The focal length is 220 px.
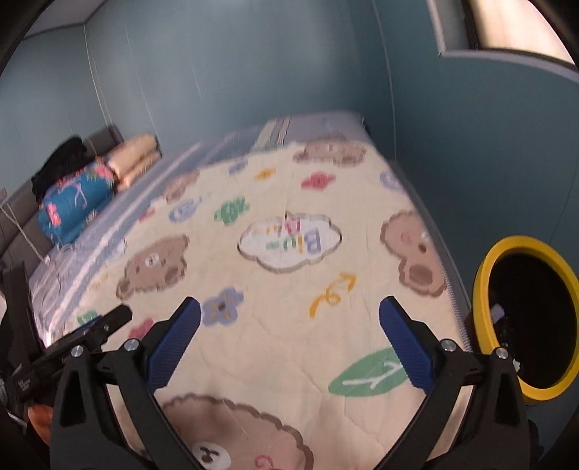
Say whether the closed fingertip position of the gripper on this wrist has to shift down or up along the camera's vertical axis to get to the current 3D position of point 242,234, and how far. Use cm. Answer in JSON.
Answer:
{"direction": "up", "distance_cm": 3.6}

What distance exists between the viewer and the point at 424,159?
1047mm

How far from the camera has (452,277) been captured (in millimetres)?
760

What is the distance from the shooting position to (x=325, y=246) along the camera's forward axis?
367mm

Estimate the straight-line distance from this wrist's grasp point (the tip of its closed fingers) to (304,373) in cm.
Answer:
14.8

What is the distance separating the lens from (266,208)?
1.656 feet

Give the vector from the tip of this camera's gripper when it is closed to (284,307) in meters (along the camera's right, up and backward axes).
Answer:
(-0.009, -0.065, -0.167)

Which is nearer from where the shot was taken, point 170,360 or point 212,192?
point 170,360

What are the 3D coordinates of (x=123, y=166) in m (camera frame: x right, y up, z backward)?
(-1.299, 0.528, -1.320)

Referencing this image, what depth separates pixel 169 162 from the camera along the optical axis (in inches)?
58.60

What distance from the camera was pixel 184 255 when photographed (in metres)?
0.45

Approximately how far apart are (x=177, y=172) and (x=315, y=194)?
1.04 meters

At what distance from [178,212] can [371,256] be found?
0.56m

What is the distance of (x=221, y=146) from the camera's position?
1.33 metres

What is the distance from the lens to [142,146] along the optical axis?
1533 millimetres

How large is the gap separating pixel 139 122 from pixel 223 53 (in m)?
1.10

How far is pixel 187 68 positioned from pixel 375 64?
1.46m

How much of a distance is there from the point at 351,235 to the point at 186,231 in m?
0.40

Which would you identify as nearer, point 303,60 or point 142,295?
point 142,295

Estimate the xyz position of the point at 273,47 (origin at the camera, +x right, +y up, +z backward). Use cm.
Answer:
(-11.9, 134.9, -117.6)

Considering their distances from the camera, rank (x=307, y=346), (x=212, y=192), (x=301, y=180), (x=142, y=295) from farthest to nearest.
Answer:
(x=212, y=192), (x=301, y=180), (x=142, y=295), (x=307, y=346)

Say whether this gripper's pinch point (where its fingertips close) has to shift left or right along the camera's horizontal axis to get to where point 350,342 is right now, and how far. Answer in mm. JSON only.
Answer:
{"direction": "right", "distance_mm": 68}

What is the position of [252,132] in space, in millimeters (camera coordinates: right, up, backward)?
(-263, 709, -1413)

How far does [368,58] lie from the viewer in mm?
1143

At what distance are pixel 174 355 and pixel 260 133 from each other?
1424 millimetres

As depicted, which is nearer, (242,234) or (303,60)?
(242,234)

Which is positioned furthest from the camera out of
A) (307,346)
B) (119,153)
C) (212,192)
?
(119,153)
